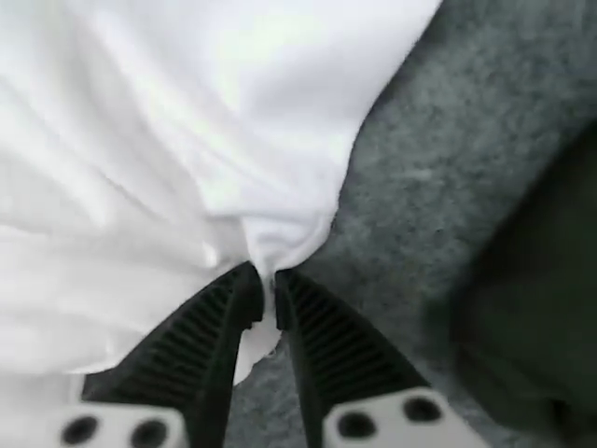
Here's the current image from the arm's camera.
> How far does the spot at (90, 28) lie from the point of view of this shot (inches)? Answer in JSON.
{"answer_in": 3.7}
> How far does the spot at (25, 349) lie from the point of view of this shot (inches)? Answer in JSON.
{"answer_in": 5.0}
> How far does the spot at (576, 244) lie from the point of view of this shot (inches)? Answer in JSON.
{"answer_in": 3.6}
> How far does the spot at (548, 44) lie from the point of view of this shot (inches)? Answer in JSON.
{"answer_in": 3.9}
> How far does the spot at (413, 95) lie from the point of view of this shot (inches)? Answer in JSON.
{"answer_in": 4.0}
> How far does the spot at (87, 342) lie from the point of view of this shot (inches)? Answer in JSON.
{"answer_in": 5.0}
